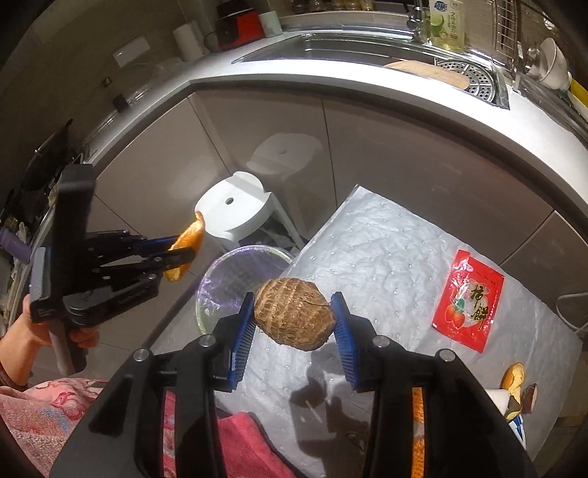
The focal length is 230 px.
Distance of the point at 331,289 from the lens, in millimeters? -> Approximately 288 mm
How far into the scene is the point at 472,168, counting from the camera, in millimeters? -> Approximately 251 mm
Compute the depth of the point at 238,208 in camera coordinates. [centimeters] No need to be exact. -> Approximately 78 cm
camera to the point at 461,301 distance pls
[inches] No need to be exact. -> Approximately 9 in
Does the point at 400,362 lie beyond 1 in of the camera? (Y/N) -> Y
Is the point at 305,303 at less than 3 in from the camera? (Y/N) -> N
